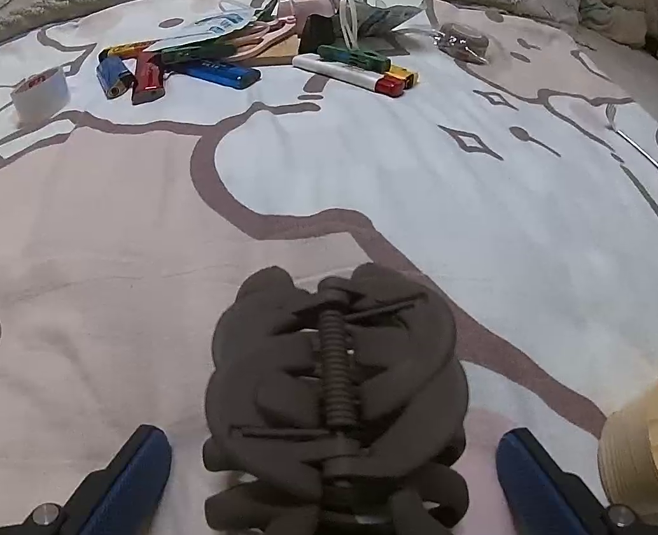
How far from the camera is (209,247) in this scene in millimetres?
134

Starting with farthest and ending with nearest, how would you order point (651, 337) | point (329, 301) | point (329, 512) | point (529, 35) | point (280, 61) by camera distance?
point (529, 35), point (280, 61), point (651, 337), point (329, 301), point (329, 512)

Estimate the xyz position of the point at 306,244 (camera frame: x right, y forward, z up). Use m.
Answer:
(-0.008, 0.136, 0.008)

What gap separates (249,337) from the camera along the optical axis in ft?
0.299

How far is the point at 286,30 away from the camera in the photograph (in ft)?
0.860

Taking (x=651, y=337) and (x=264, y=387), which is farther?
(x=651, y=337)

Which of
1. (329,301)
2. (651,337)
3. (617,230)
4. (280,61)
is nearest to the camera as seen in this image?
(329,301)

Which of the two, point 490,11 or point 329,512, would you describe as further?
point 490,11

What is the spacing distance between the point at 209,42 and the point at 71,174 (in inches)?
5.40

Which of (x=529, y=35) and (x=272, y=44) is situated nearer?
(x=272, y=44)

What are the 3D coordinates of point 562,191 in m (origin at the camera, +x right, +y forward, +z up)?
(0.125, 0.183, 0.045)

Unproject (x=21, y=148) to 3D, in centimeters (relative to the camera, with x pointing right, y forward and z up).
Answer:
(-19.0, 18.2, 8.3)

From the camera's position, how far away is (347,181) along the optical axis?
6.28 inches

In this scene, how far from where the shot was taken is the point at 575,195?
184mm

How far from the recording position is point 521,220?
0.521 feet

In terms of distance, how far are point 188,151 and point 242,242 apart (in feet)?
0.227

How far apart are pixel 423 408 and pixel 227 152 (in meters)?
0.140

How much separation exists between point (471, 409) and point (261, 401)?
0.061 meters

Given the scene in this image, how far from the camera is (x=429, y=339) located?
0.297ft

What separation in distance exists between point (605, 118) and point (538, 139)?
143 mm

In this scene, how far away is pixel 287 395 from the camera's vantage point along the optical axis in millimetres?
80

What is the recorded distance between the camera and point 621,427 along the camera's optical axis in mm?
90

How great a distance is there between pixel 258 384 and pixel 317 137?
132mm
